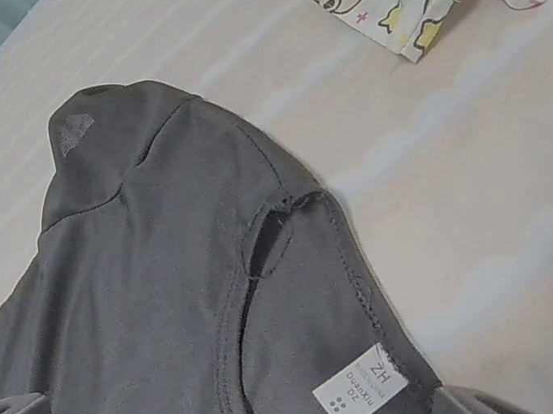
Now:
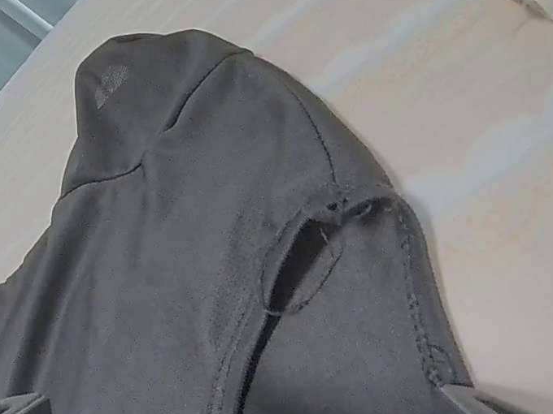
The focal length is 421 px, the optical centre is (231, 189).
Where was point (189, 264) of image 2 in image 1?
[180, 261]
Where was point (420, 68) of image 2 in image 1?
[329, 103]
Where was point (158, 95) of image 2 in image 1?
[126, 136]
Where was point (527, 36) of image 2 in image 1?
[399, 75]
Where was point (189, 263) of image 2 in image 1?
[180, 261]
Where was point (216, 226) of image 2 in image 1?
[197, 231]
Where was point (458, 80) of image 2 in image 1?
[355, 110]
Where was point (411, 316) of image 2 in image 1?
[343, 262]
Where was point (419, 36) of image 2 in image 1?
[326, 80]
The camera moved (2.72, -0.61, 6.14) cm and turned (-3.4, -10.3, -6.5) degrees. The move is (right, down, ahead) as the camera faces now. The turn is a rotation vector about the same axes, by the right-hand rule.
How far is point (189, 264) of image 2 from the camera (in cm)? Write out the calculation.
In image 1: (180, 261)
Lens distortion: small
Corrected for the turn = (180, 261) rotated by (3.4, 10.3, 6.5) degrees = (250, 233)
Shift in x = 250 - 189 = 61 px
Pixels from centre = 250 - 231 = 19 px
Depth = (focal length * move right - pixels from centre * move ahead) / shift = (421 * 2.72 - 19 * 6.14) / 61 = (1145.12 - 116.66) / 61 = 1028.46 / 61 = 16.9 cm
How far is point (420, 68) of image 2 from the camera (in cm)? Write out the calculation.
In image 1: (329, 103)
Lens distortion: too large to triangulate
Depth ~ 14.7 cm
